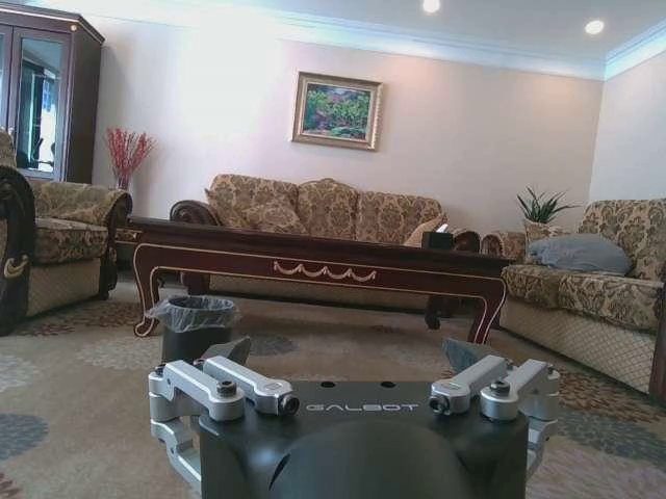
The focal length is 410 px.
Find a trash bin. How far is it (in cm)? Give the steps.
Pixel: (198, 322)
Edge pixels: (163, 336), (236, 309)
Apparent size = √((236 - 163)² + (336 - 309)²) = 78 px
True size ≈ 23.6 cm
Distance = focal length · true size / apparent size = 410 · 23.6 / 78 = 124.1 cm
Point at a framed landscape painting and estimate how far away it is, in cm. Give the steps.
Pixel: (338, 108)
Edge pixels: (296, 106), (379, 116)
Apparent size = √((379 - 296)² + (116 - 106)²) = 84 px
True size ≈ 78.5 cm
Distance = focal length · true size / apparent size = 410 · 78.5 / 84 = 383.2 cm
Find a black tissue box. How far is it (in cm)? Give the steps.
Pixel: (431, 239)
Edge pixels: (421, 240), (453, 240)
Apparent size = 453 - 421 = 32 px
True size ≈ 14.9 cm
Distance = focal length · true size / apparent size = 410 · 14.9 / 32 = 190.9 cm
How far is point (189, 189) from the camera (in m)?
3.779
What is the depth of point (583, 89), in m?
3.942
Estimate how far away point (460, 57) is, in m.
3.845
